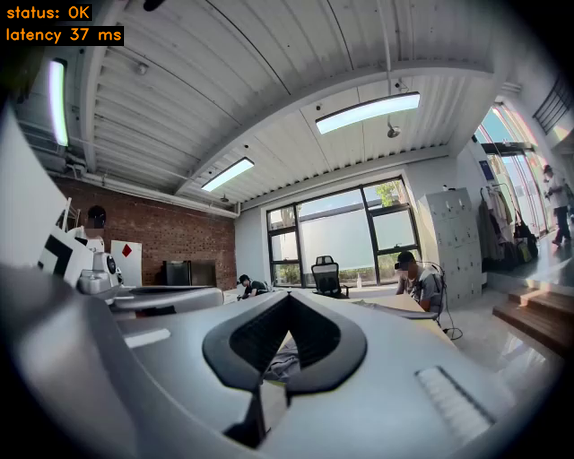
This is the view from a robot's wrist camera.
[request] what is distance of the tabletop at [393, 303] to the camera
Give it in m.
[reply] About 0.81 m.
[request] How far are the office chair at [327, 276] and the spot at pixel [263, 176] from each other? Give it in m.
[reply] About 2.29 m.
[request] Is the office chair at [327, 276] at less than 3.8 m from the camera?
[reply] Yes.
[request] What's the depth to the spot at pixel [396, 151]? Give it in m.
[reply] About 1.99 m.
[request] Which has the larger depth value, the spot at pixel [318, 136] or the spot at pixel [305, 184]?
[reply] The spot at pixel [305, 184].
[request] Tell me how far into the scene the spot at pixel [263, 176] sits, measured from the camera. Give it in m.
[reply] About 2.60 m.
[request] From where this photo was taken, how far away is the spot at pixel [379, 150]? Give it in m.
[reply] About 2.00 m.
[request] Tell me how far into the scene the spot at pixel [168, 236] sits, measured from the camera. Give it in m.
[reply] About 2.26 m.
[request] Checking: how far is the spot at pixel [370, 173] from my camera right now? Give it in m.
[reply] About 2.35 m.
